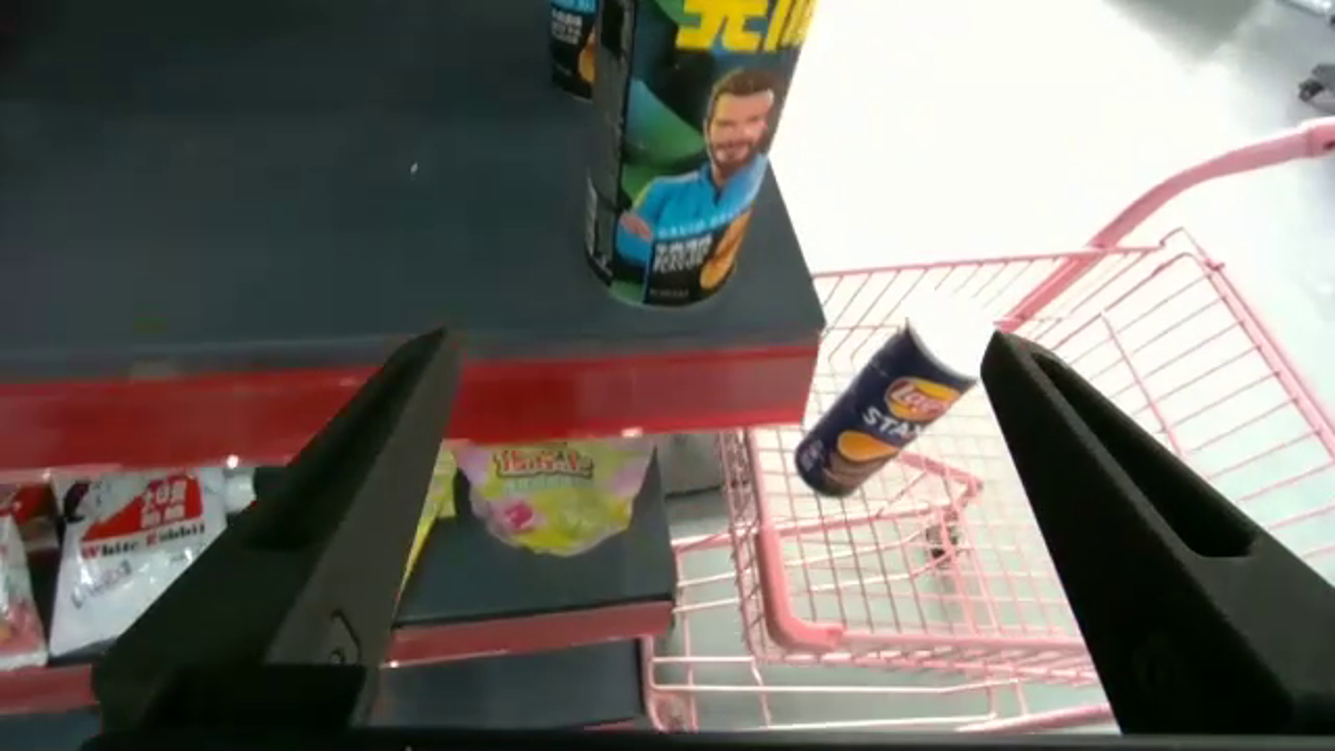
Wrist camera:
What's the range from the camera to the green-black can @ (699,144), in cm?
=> around 20.9 cm
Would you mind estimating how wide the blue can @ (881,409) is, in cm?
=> around 6.2 cm
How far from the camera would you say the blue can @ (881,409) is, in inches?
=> around 19.9 in
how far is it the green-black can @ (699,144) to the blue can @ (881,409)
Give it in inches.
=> around 13.6 in
